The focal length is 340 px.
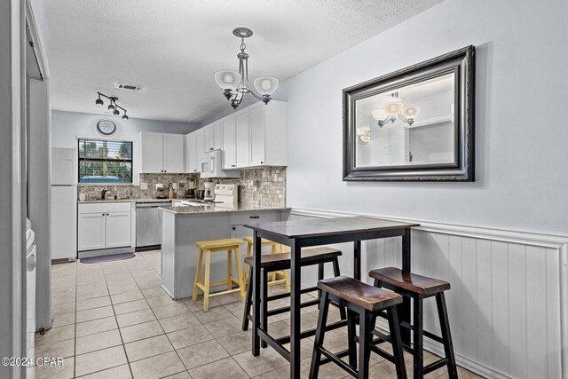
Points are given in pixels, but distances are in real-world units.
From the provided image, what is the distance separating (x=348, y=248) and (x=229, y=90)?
71.4 inches

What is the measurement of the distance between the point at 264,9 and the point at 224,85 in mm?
621

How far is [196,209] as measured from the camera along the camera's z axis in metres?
3.92

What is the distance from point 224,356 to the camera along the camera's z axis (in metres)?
2.33

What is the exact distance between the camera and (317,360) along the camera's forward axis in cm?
194

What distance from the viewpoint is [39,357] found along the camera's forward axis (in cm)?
233

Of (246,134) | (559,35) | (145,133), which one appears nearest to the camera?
(559,35)

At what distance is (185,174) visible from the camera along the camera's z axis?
720 centimetres

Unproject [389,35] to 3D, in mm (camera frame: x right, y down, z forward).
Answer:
(875, -1278, 2812)

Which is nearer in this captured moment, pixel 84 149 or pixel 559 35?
pixel 559 35

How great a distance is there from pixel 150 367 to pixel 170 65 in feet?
9.55

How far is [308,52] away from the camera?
3.32 meters

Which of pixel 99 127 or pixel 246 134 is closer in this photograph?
pixel 246 134

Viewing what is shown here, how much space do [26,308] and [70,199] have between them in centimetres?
457

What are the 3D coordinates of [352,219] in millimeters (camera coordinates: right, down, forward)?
(569, 249, 2793)

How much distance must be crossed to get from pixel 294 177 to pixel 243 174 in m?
1.59

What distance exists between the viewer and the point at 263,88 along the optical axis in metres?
2.71

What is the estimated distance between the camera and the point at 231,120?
4922 millimetres

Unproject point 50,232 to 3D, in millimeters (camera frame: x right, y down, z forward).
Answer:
(-1905, 347, 2752)

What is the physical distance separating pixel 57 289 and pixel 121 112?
3.36m

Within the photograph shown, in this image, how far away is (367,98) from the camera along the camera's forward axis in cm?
296

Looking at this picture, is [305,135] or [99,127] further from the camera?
[99,127]

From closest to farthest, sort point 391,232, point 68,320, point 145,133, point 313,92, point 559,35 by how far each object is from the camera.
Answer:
point 559,35 → point 391,232 → point 68,320 → point 313,92 → point 145,133
